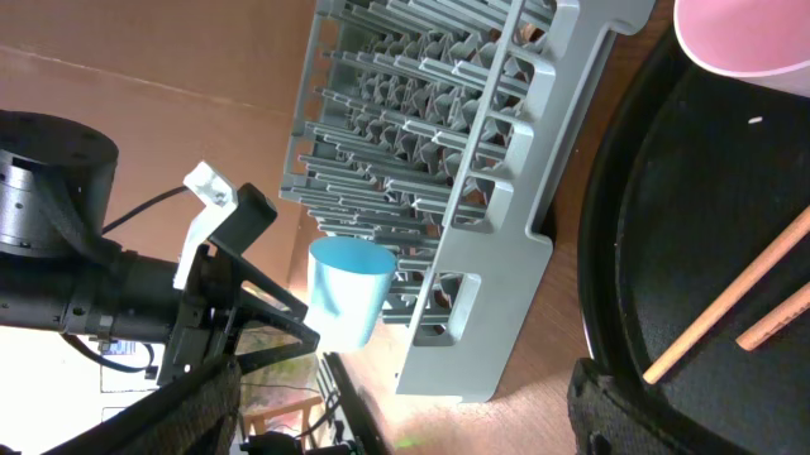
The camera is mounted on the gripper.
From this camera angle, which side of the light-blue cup @ <352, 266> should you search to find the pink cup @ <743, 37>: left or right? right
Would a leftward swipe starting at the pink cup @ <743, 37>, as seen by the camera, head toward the light-blue cup @ <352, 266>? yes
Treated as a south-up map, would the light-blue cup @ <352, 266> lie to the north of the pink cup @ <743, 37>? yes
Which way does the black tray @ <699, 185> travel if it's shoved inward, toward the photo's middle, right or left? left
With +z pointing forward from the camera, does the light-blue cup @ <352, 266> have the greater z coordinate compared with the pink cup @ <743, 37>? yes
